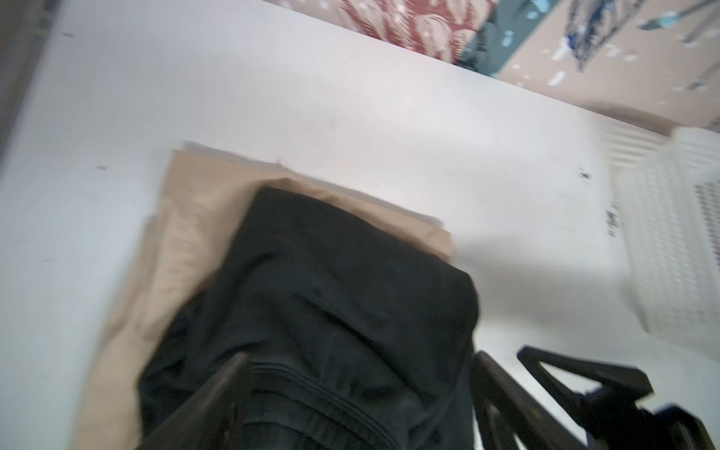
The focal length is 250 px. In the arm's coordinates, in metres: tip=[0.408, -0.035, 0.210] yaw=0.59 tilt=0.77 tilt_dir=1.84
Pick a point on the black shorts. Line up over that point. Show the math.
Black shorts: at (331, 291)
Spot straight below the gripper: (312, 324)
Offset right in the image ≈ 0.015 m
Offset up in the image ≈ 0.025 m
Image right, in the arm's axes = (cos(yaw), sin(yaw)) = (cos(0.59), sin(0.59)) = (0.831, 0.556)
Image up, in the arm's axes = (-sin(yaw), cos(yaw)) = (-0.556, 0.831)
Move = offset right * image right + offset up * image up = 0.015 * (0.831, 0.556) + 0.025 * (-0.556, 0.831) = (-0.001, 0.029) m
New position = tip + move = (0.408, -0.035) + (-0.001, 0.029) = (0.407, -0.006) m
Length of the move = sqrt((-0.001)^2 + 0.029^2) = 0.029 m
Lined up to begin with (within 0.02 m)? 0.029 >= 0.02, so no
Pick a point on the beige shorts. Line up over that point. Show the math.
Beige shorts: at (186, 233)
Spot straight below the gripper: (312, 324)
Offset right in the image ≈ -0.112 m
Offset up in the image ≈ 0.072 m
Image right, in the arm's axes = (cos(yaw), sin(yaw)) = (cos(0.59), sin(0.59)) = (0.831, 0.556)
Image up, in the arm's axes = (-sin(yaw), cos(yaw)) = (-0.556, 0.831)
Move = offset right * image right + offset up * image up = -0.112 * (0.831, 0.556) + 0.072 * (-0.556, 0.831) = (-0.133, -0.002) m
New position = tip + move = (0.408, -0.035) + (-0.133, -0.002) = (0.275, -0.037) m
Length of the move = sqrt((-0.133)^2 + (-0.002)^2) = 0.133 m
Lined up to begin with (within 0.02 m)? 0.133 >= 0.02, so no
